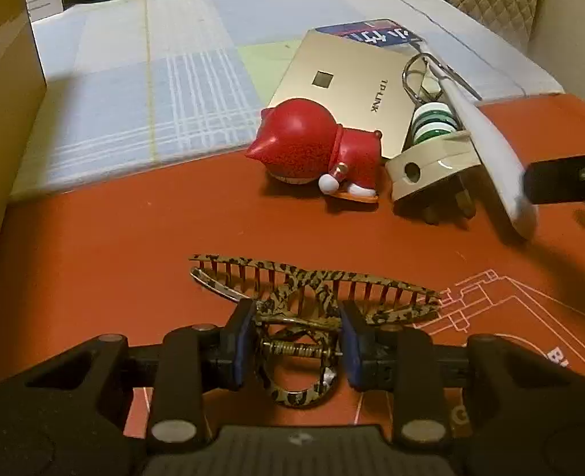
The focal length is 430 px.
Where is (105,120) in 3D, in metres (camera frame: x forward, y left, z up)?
(0.269, 0.131, 0.080)

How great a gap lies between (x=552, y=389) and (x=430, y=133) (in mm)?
188

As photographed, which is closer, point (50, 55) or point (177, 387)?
point (177, 387)

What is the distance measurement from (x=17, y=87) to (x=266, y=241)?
204mm

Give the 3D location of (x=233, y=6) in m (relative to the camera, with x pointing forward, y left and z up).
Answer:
(0.407, 0.065, 0.248)

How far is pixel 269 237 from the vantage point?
21.1 cm

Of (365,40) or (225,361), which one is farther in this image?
(365,40)

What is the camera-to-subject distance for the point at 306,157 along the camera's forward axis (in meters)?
0.209

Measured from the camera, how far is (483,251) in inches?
8.16

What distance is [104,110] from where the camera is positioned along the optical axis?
0.907 feet

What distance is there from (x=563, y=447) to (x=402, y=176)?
0.546 ft

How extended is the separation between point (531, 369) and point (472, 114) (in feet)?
0.597

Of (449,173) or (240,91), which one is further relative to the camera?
(240,91)

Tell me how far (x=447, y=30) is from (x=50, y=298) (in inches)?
17.07

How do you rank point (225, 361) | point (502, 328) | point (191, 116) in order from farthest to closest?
point (191, 116) → point (502, 328) → point (225, 361)

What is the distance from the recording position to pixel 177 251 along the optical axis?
0.202 metres

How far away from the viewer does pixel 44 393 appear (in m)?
0.065

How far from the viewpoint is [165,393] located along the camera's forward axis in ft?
0.243

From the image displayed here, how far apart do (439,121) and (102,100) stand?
237mm

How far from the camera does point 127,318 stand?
0.177 m

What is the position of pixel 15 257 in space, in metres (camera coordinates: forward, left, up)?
(0.193, 0.148, -0.013)

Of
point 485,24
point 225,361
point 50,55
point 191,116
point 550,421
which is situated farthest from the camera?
point 485,24

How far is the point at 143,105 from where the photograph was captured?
0.919 feet
